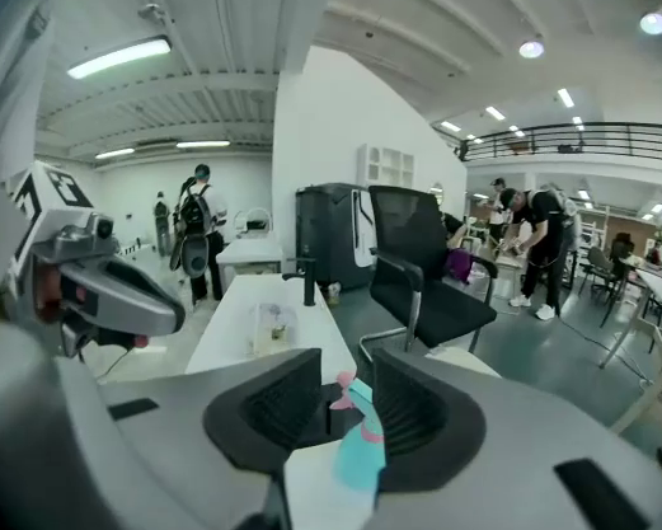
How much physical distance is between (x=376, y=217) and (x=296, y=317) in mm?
594

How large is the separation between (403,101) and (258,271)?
11.690ft

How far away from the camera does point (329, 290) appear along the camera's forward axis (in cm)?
169.7

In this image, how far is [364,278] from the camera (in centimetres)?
198.1

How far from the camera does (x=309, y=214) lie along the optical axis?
1771 millimetres

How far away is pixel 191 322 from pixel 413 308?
212.9 cm

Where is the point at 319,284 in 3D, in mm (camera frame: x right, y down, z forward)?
(-111, 182, 1833)

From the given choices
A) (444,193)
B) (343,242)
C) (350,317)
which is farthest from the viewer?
(444,193)

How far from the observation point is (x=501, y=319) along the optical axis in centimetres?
134.5

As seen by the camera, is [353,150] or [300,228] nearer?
[300,228]

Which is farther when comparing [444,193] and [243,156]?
[243,156]

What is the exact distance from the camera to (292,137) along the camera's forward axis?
71.81 inches

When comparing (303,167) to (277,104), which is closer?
(277,104)

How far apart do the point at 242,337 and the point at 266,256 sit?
2.922ft

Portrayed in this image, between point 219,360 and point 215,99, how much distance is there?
144.44 inches

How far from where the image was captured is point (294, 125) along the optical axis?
5.838 feet

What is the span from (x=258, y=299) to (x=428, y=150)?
12.461 feet

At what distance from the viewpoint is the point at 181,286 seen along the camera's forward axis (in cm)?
250.3

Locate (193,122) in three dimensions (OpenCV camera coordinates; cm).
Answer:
(-278.3, -275.4, 284.2)

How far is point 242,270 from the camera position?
4.591 feet

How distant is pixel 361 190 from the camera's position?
1.708 meters

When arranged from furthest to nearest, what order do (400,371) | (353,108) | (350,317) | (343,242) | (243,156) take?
1. (243,156)
2. (353,108)
3. (343,242)
4. (350,317)
5. (400,371)

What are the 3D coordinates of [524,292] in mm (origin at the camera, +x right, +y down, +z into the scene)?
(2025, 320, 1452)
